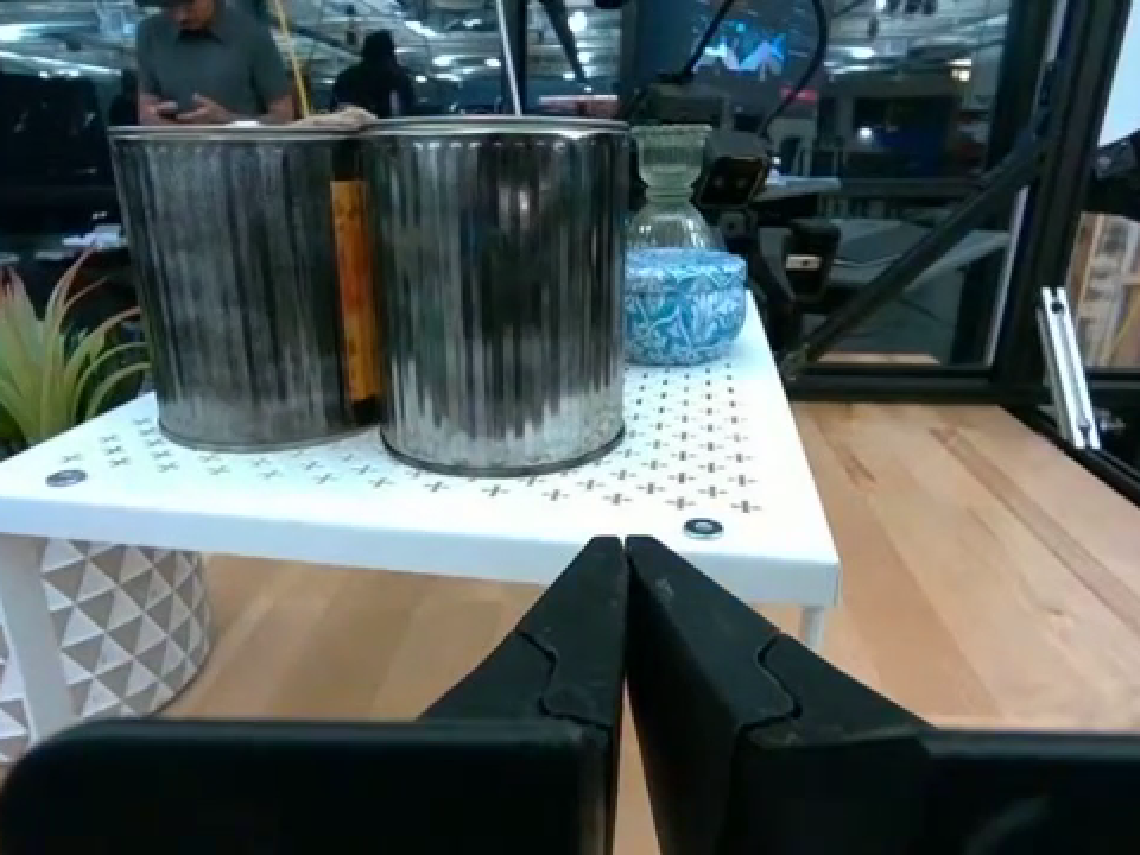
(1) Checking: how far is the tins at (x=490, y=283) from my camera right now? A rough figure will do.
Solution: 19 cm
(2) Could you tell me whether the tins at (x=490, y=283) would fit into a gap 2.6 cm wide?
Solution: no
